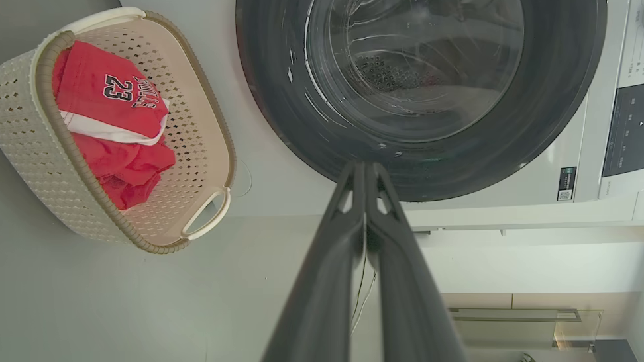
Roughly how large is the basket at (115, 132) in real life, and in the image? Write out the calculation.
True span ≈ 26.5 cm
Edges: (57, 32), (183, 247)
Apparent span = sqrt((183 - 57)^2 + (247 - 32)^2) = 249 px
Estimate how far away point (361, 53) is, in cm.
49.2
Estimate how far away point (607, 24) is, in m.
0.422
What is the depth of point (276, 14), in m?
0.440
